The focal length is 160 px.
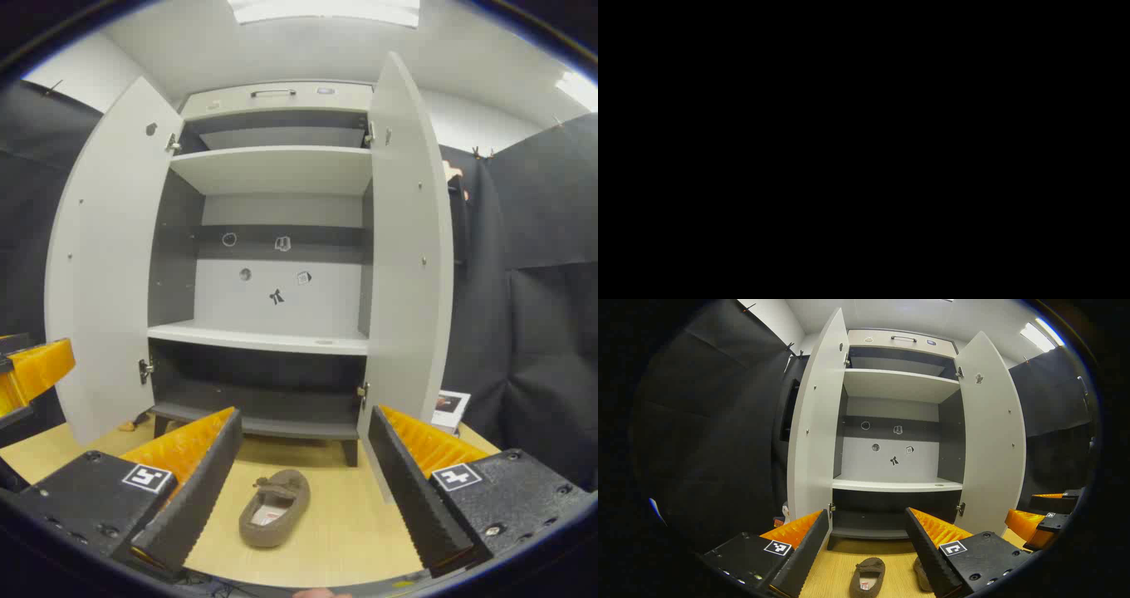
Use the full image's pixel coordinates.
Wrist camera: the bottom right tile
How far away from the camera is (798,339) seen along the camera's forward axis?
4.221 feet

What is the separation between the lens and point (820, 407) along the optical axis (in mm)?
304

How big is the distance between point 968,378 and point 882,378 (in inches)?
12.83

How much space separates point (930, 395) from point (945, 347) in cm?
29.2

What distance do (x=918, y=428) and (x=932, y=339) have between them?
519mm

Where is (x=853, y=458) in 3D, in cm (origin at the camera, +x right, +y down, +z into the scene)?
(-5.0, 5.7, 74.0)

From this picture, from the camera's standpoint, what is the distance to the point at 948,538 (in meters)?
0.077

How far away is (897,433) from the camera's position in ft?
2.414

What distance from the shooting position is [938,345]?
481 mm

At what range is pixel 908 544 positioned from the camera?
0.490 metres

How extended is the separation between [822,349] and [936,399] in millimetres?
620

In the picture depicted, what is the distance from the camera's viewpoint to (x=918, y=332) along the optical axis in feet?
1.614

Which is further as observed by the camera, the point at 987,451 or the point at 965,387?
the point at 965,387

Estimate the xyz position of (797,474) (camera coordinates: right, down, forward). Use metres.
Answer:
(-0.104, 0.046, 0.222)

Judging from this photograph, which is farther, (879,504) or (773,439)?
(773,439)

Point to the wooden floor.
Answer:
(834, 577)

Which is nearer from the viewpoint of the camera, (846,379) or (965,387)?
(965,387)

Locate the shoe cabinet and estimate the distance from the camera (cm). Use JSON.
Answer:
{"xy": [897, 427], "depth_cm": 73.6}

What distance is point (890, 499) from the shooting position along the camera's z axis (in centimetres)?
66.4
